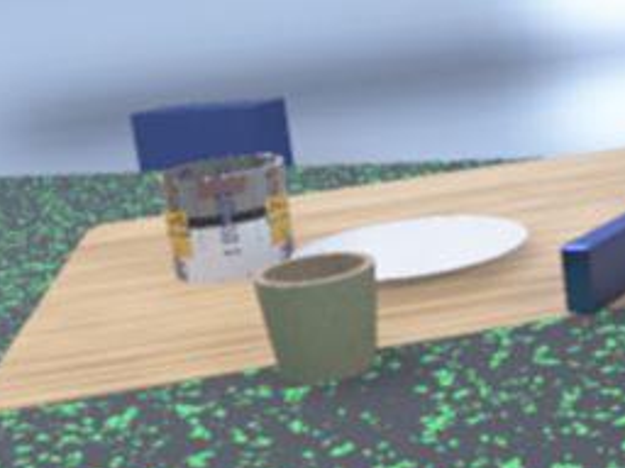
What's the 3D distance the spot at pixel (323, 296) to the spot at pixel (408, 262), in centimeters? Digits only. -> 20.0
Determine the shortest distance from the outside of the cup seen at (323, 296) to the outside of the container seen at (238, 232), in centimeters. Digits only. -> 16.8
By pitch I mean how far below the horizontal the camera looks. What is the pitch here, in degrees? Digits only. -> 12
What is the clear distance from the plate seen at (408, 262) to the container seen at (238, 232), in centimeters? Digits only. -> 1.2
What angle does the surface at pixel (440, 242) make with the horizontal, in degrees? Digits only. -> 2
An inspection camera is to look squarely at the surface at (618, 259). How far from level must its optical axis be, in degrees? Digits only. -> 0
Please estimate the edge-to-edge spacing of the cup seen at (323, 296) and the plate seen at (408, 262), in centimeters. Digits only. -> 8.1
